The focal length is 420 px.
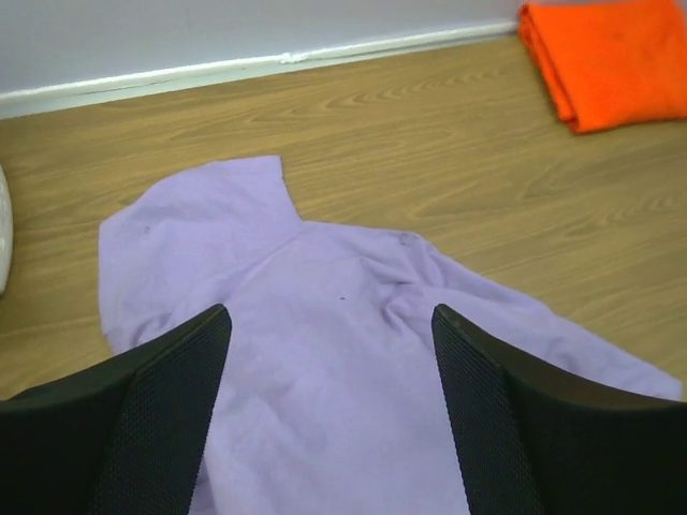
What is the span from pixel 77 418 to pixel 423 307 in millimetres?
376

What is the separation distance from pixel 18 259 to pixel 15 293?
0.118 feet

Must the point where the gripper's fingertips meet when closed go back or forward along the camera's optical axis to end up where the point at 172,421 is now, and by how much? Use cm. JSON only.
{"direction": "back", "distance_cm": 4.8}

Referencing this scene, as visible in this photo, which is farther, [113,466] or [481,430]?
[481,430]

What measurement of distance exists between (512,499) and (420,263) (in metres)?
0.369

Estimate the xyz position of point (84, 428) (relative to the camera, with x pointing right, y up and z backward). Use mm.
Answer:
(-43, -27, -68)

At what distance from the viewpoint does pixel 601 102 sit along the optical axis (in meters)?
0.519

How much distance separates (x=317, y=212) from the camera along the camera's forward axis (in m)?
0.457

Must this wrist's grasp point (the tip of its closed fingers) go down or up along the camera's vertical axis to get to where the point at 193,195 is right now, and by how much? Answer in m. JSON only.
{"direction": "up", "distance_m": 0.091}

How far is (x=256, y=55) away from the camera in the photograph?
1.747ft

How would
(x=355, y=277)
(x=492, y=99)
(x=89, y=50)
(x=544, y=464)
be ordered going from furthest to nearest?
1. (x=492, y=99)
2. (x=89, y=50)
3. (x=355, y=277)
4. (x=544, y=464)

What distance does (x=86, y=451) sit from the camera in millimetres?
69

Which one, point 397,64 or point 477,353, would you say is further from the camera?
point 397,64

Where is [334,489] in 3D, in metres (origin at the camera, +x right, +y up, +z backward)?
(-0.010, -0.194, -0.357)

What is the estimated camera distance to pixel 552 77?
21.23 inches

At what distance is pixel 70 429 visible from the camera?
65 mm

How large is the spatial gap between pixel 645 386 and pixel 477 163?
0.959 ft

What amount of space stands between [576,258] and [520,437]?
44.7 centimetres

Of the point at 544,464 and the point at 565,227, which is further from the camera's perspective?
the point at 565,227

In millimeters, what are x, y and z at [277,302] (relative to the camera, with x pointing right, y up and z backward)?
(-68, -39, -417)

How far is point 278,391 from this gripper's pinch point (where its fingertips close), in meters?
0.262

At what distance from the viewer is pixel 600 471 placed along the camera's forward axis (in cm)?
5.5

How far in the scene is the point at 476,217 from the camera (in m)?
0.471

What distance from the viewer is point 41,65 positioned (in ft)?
1.539

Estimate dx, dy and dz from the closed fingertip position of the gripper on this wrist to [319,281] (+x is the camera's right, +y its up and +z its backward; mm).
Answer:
(-21, -1, -279)

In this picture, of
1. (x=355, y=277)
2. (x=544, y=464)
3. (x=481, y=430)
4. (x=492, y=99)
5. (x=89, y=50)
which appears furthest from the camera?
(x=492, y=99)

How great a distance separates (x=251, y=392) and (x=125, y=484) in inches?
12.40
